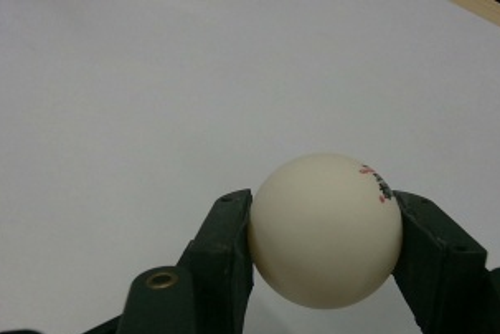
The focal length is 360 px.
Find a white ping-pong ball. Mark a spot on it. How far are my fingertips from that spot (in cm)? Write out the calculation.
Where the fingertips would meet: at (319, 218), depth ≈ 11.2 cm
White ping-pong ball: at (324, 225), depth ≈ 7.4 cm
Ahead = object depth - fingertip depth = 7.4 - 11.2 = -3.8 cm
Right of the fingertips ≈ -0.2 cm
Down from the fingertips ≈ -0.1 cm
Distance = √(ahead² + right² + down²) = √((-3.8)² + (-0.2)² + (-0.1)²) = 3.8 cm
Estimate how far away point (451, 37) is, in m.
0.282
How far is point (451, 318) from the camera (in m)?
0.072
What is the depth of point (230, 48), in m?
0.243
